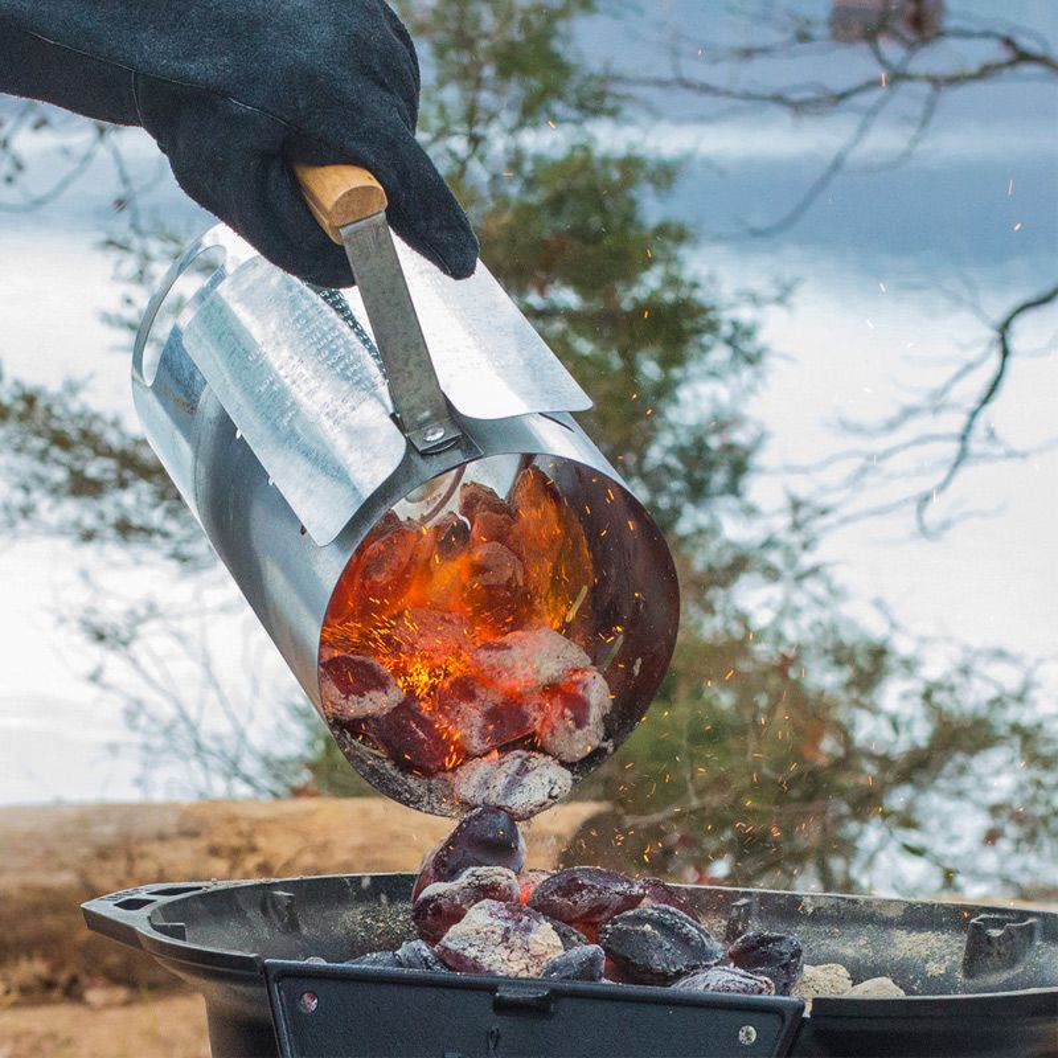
Tell me the distance from the camera to the wooden handle seen at [340, 195].
A) 1027mm
B) 2228mm
C) 1513mm
A)
Can you tell if the metal chimney canister seen at [359, 476] is more than 690mm away from the camera?
A) No
B) Yes
B)
So how far is the ash-covered briquette seen at [657, 944] from the metal chimney canister seen at [359, 476]?
A) 249mm
B) 506mm
A)
Find the real distance, not the image one, between the wooden handle seen at [340, 195] and the charcoal pile seen at [573, 922].
A) 1533mm
B) 740mm
C) 3177mm
D) 357mm
D)
The charcoal pile seen at [573, 922]: less than 600mm from camera?
A) No
B) Yes
A)
